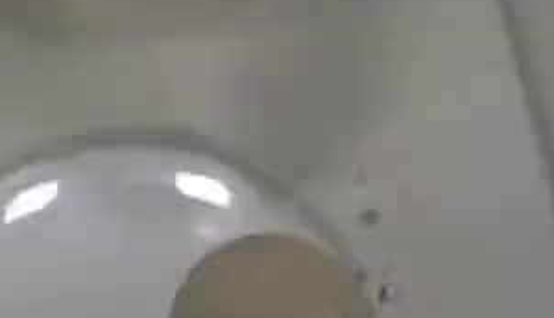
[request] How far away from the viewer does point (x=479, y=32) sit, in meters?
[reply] Its depth is about 0.470 meters.
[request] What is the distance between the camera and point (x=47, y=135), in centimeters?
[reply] 38.4 centimeters or so.
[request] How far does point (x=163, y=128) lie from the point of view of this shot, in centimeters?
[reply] Somewhere near 39.8 centimeters.
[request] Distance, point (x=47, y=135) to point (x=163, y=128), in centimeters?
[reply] Around 7.4 centimeters.
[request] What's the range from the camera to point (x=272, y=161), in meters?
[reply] About 0.404 meters from the camera.
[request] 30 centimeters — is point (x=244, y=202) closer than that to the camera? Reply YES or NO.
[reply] NO
